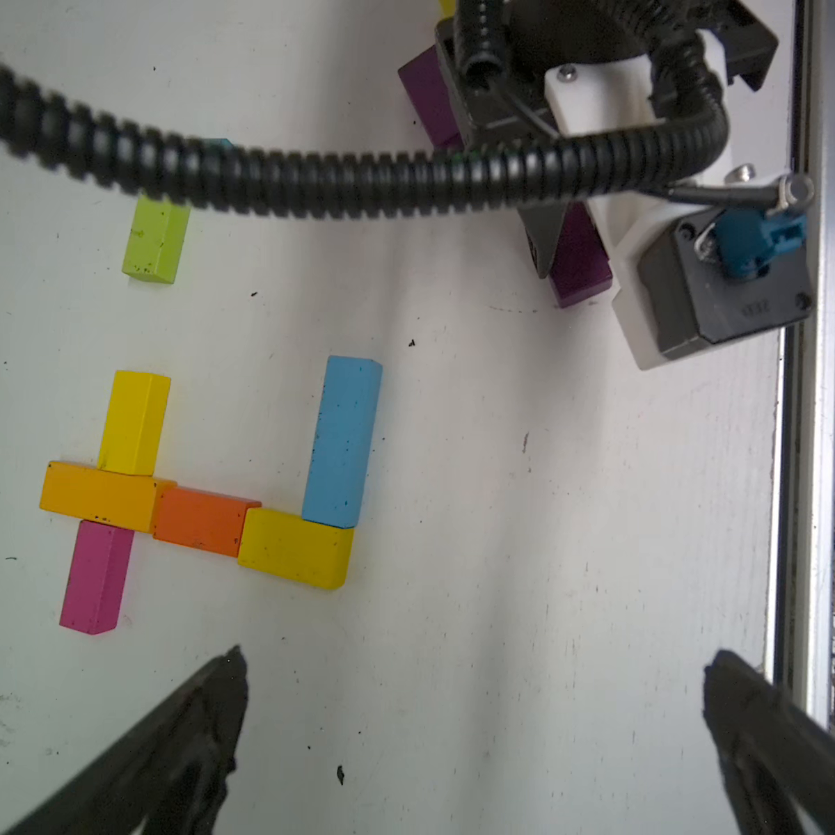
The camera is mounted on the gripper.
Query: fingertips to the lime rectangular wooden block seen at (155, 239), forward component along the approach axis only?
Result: Approx. 25.9 cm.
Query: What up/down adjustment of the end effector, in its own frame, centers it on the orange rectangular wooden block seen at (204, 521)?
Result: Move 8.7 cm down.
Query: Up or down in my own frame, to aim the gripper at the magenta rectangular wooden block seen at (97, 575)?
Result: Shift down.
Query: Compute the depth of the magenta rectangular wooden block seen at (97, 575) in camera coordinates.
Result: About 28.3 cm.
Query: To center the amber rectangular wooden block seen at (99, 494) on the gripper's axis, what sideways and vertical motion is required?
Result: The gripper should go 23.2 cm left and 8.5 cm down.
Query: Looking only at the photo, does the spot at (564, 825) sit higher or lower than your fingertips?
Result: In the photo, the spot at (564, 825) appears lower than the fingertips.
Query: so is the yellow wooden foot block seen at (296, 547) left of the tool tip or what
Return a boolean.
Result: True
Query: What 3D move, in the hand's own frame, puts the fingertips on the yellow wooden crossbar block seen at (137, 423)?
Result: The hand-frame displacement from the fingertips to the yellow wooden crossbar block seen at (137, 423) is 21.0 cm left, 4.9 cm down and 19.5 cm forward.
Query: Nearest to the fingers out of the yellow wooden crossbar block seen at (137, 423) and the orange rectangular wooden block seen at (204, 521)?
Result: Closer one's the orange rectangular wooden block.
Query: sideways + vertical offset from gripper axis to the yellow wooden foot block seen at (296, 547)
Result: To center the yellow wooden foot block seen at (296, 547) on the tool axis, the gripper moves 9.7 cm left and 8.8 cm down.
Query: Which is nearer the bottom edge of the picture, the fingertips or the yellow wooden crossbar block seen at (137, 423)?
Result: The fingertips are nearer the bottom of the picture than the yellow wooden crossbar block seen at (137, 423).
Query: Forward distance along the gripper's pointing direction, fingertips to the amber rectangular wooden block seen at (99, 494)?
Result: 17.5 cm.
